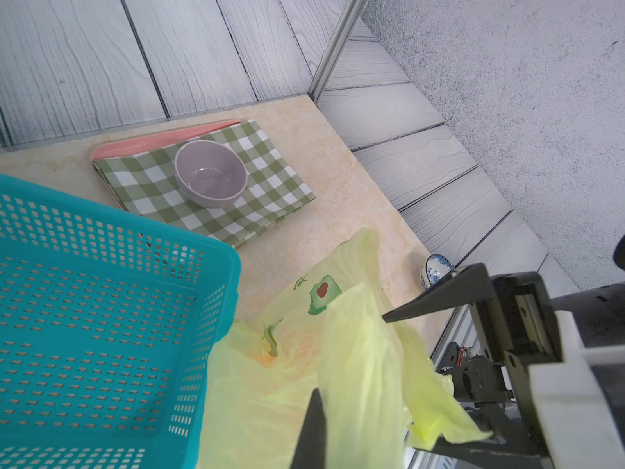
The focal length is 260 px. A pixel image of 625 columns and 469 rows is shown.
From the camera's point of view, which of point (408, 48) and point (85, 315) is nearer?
point (85, 315)

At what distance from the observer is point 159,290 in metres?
0.387

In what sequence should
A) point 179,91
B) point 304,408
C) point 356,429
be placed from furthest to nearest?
point 179,91 > point 304,408 > point 356,429

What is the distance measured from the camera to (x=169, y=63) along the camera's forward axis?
0.476 metres

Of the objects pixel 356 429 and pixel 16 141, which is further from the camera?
pixel 16 141

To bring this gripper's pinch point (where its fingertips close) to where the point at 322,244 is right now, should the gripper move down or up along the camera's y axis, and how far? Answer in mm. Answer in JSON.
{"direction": "up", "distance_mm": 34}

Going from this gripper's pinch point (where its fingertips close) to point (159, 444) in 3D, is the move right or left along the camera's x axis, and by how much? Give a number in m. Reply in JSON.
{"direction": "left", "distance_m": 0.184}

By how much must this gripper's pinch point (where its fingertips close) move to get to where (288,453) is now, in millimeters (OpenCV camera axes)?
(-20, 88, 84)

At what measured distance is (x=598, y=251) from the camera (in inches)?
21.52

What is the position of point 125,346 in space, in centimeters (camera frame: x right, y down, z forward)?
(-24.4, 13.7, 34.3)

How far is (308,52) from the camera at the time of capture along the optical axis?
687 mm

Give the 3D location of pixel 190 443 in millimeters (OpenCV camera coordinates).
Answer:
(-123, 196, 257)

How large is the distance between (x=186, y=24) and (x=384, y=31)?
452mm

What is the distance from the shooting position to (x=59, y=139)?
0.428 meters

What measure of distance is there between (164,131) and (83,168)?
0.151 m

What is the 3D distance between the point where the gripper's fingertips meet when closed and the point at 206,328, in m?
0.300

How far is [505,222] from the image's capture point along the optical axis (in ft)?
2.089

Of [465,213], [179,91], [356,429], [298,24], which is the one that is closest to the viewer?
[356,429]

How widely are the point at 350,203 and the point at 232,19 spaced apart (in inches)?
16.39

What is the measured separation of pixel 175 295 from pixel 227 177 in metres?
0.214

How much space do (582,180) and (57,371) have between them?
35.67 inches

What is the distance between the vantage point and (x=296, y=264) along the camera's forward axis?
0.522m

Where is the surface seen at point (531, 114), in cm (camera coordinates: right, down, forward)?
(44.8, -22.9, 53.3)

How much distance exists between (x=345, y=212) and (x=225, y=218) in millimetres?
293

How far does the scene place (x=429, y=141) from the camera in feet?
2.187

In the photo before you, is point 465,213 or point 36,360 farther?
point 465,213

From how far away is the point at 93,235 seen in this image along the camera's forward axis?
325 mm
